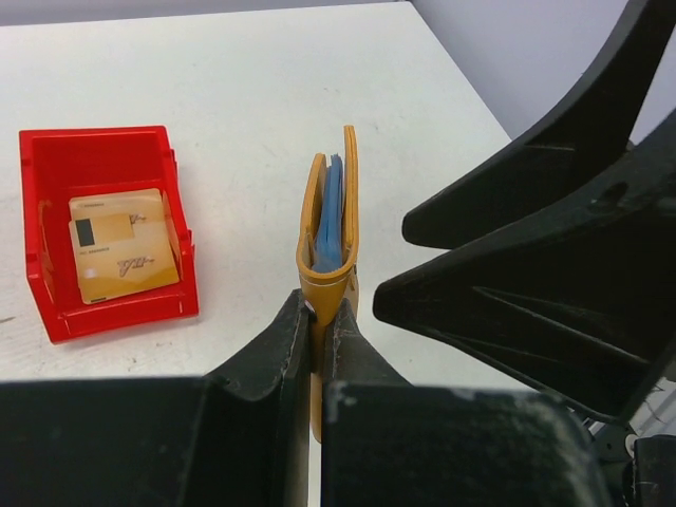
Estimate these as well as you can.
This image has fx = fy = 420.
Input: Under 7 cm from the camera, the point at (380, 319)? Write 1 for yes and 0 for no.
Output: 0
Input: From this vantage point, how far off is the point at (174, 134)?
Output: 48.8 cm
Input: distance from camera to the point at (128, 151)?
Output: 40.0 cm
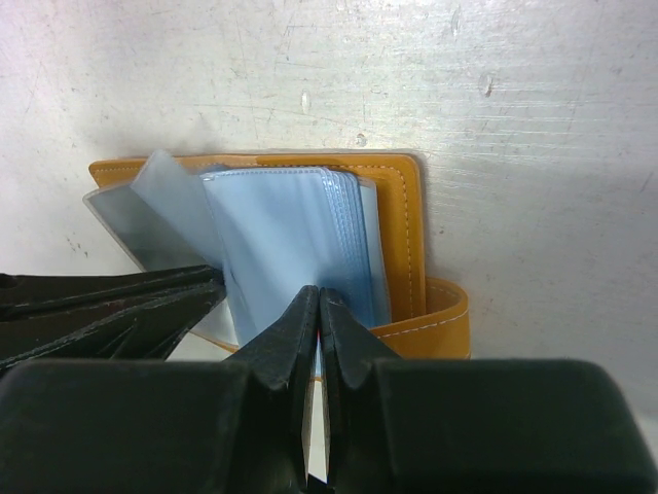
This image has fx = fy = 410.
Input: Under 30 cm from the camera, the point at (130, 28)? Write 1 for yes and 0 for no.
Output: 1
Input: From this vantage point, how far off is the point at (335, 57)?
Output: 11.3 cm
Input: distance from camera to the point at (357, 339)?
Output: 9.3 cm
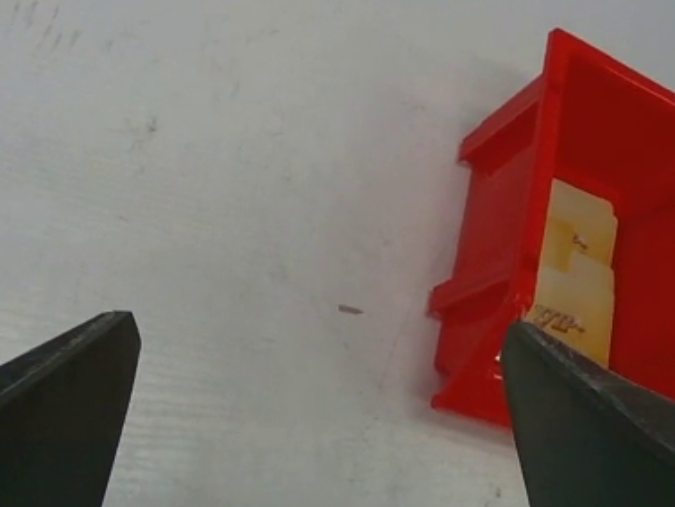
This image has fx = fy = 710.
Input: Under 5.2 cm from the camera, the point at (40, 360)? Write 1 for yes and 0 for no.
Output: 0
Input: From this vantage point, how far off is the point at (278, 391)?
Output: 31.0 cm
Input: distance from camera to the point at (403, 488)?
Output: 31.9 cm
